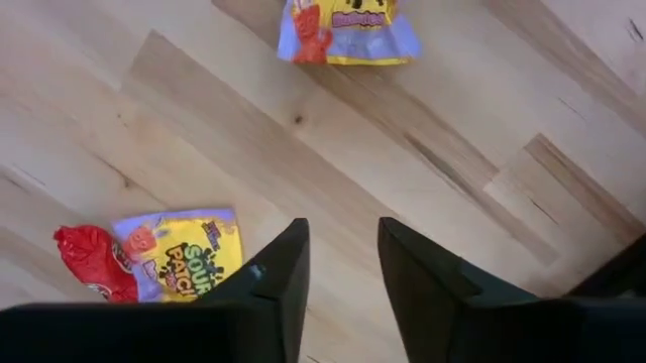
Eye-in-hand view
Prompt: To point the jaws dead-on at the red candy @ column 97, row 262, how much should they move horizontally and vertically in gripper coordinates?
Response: 153 mm to the left, 67 mm down

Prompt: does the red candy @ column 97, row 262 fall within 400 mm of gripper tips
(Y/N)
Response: Y

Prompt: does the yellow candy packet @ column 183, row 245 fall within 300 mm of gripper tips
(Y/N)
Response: Y

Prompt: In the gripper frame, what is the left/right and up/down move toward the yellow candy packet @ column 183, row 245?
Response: 102 mm to the left, 61 mm down

